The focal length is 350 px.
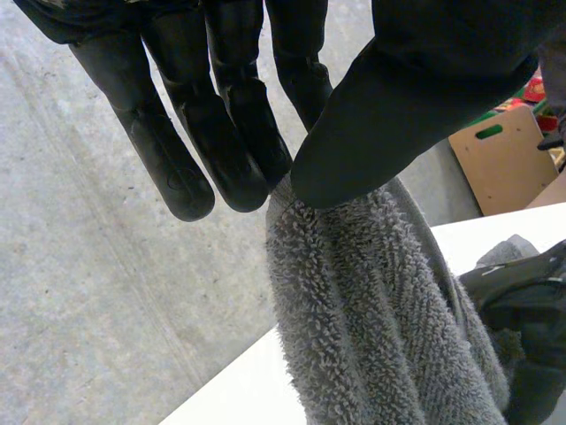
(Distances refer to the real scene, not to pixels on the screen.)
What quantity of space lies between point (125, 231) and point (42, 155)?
202 mm

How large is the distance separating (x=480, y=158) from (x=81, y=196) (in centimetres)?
135.2

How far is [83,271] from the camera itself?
63.8cm

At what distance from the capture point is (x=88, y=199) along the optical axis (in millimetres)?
665

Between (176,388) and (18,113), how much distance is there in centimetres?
59.7

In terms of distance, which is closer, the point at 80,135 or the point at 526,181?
the point at 80,135

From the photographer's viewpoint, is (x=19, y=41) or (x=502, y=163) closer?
(x=19, y=41)

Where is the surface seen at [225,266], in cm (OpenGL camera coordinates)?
(-13.1, -11.6, -78.6)

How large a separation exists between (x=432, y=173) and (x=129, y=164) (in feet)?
3.377

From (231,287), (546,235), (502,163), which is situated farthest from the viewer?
(502,163)

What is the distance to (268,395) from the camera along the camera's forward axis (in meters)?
0.559

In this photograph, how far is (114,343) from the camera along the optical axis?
0.642 meters

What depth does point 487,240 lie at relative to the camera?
0.681 meters

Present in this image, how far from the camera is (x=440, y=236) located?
81.2cm

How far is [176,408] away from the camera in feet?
2.207

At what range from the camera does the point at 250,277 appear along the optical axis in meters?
0.813

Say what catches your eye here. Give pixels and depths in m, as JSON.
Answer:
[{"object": "brown board", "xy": [495, 155], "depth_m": 1.333}]

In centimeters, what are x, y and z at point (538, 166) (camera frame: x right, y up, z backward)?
(97.9, 18.7, -132.5)
